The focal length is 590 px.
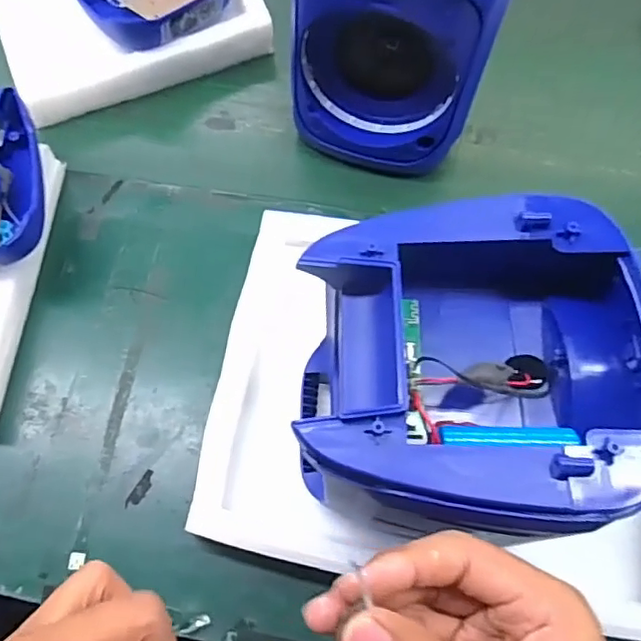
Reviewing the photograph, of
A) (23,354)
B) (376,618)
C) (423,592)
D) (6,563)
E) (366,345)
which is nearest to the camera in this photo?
(376,618)

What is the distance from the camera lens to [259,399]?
0.504 meters

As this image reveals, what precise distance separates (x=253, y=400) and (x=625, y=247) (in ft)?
0.982

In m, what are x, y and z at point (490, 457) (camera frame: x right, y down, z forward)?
(0.078, 0.064, 0.287)

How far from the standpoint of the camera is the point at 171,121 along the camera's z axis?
710mm

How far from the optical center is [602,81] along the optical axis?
69.4 cm

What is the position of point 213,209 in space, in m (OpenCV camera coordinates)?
(-0.109, -0.111, 0.583)

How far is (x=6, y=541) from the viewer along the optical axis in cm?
46.1

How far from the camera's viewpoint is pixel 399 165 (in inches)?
24.23

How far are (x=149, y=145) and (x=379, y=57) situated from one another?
12.17 inches

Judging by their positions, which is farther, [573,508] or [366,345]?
[366,345]

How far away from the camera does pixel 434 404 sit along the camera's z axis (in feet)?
1.183

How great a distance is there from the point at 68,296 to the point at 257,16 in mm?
385

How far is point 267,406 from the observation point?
1.655 feet

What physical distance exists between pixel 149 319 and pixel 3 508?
0.662 feet

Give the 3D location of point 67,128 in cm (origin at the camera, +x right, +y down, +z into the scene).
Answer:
(-29.3, -22.1, 65.6)

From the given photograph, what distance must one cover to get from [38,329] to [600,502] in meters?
0.476

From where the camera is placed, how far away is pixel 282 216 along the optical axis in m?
0.545

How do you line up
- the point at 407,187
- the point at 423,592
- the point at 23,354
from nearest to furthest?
the point at 423,592, the point at 23,354, the point at 407,187

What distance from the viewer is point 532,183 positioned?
0.637m

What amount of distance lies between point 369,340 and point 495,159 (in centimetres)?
40.7

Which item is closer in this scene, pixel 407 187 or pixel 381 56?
pixel 381 56

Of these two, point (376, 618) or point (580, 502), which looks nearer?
point (376, 618)
